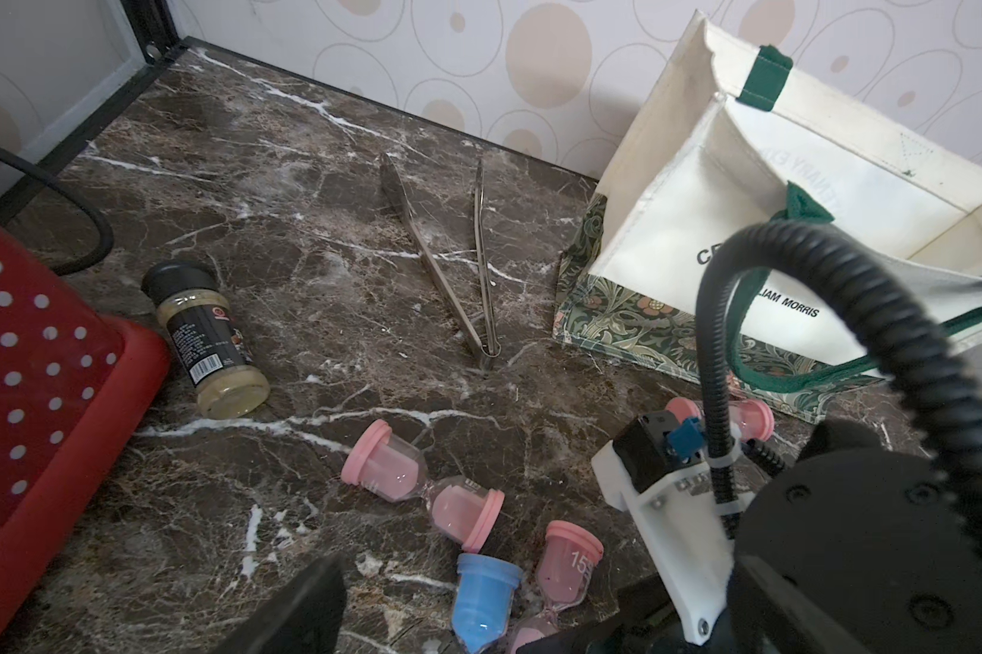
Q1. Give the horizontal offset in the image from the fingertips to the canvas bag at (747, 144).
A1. I'd say 12.1 cm to the right.

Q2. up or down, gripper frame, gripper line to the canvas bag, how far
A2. Go 8.5 cm up.

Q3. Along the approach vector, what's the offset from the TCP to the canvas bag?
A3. About 19.1 cm, forward only.

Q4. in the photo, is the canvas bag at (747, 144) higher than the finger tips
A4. Yes.

